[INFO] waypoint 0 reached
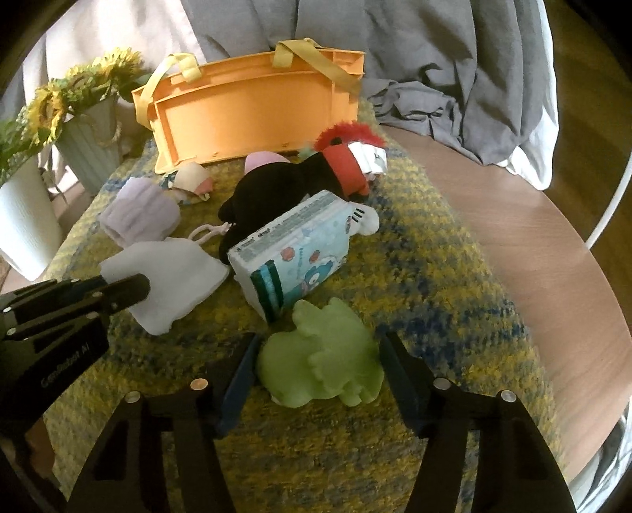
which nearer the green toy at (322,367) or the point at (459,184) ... The green toy at (322,367)
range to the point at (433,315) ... 14.6 cm
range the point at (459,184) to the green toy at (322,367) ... 29.5 cm
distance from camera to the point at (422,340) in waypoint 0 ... 13.6 cm
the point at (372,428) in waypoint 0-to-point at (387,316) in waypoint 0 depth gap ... 4.3 cm
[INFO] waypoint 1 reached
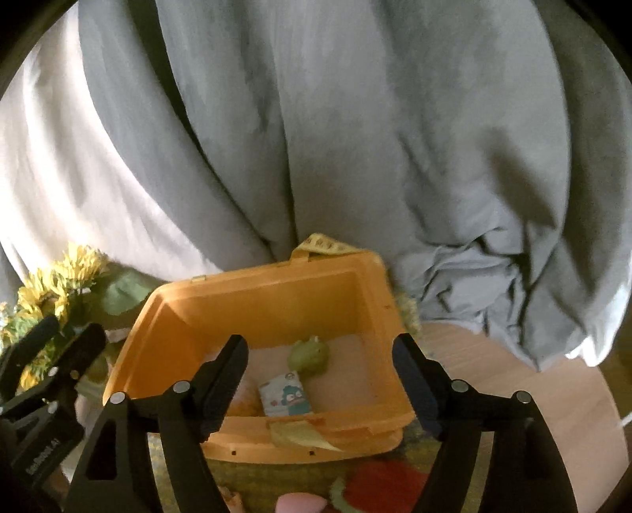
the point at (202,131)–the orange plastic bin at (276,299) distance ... 20.9 cm
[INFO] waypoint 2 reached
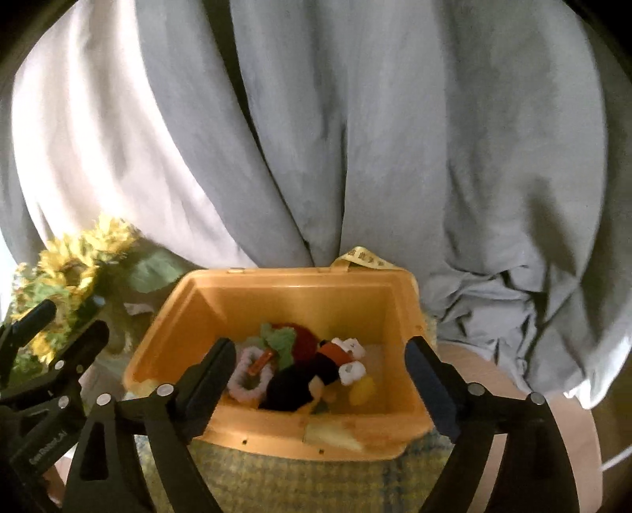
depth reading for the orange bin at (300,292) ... 29.8 cm
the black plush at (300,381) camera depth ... 22.8 cm
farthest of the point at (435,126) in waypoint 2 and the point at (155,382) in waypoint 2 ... The point at (435,126) in waypoint 2
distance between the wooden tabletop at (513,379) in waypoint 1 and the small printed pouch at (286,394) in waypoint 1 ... 31.2 cm
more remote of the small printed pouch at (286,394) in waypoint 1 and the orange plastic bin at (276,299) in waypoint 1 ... The orange plastic bin
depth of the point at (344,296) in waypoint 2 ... 29.6 cm
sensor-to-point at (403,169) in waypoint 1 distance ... 27.2 cm
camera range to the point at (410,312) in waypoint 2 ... 23.0 cm
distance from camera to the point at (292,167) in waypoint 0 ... 16.4 cm
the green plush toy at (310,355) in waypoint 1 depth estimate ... 28.9 cm
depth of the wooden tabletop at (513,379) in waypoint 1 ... 23.5 cm
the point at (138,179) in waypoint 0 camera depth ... 16.3 cm
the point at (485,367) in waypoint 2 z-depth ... 30.1 cm
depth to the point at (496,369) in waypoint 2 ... 29.2 cm
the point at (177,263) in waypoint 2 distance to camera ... 32.8 cm
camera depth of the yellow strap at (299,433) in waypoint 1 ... 11.8 cm
